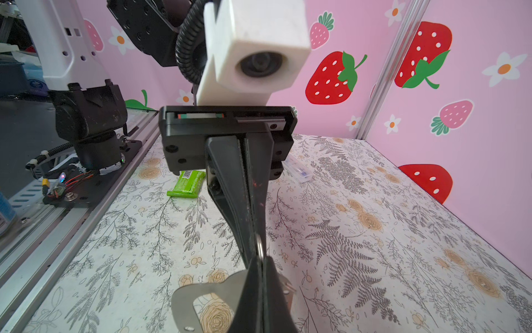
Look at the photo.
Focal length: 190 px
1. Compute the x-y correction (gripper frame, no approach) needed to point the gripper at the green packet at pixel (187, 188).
left by 13.7cm, down by 10.9cm
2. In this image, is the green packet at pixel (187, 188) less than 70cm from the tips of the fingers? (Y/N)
Y
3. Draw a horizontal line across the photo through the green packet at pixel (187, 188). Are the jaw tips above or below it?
below
